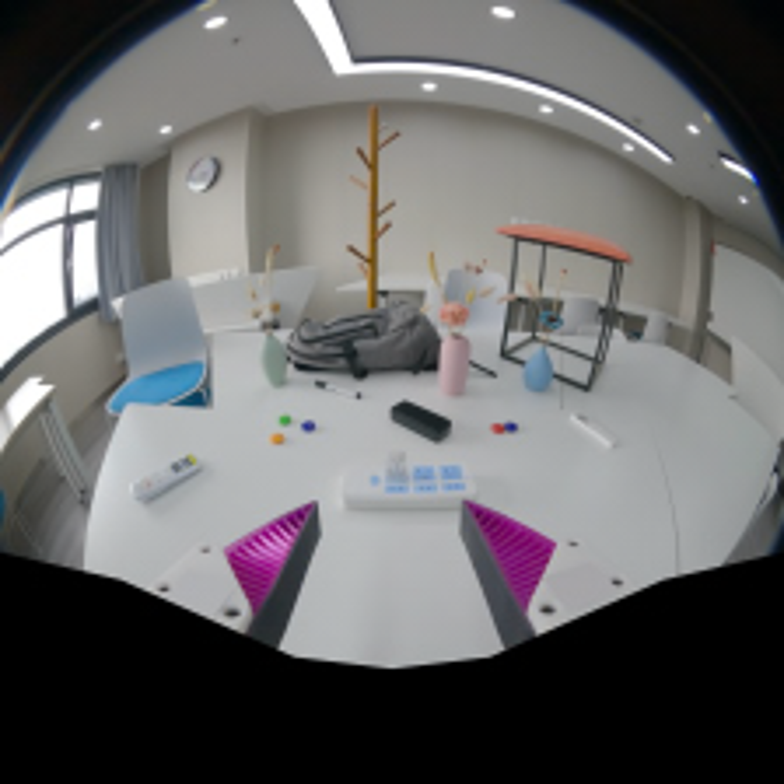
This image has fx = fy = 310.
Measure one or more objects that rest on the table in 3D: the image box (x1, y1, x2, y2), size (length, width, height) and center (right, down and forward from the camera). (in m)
- white remote control: [343, 452, 476, 508], [0.205, 0.074, 0.051], [0.027, 0.150, 0.475] m

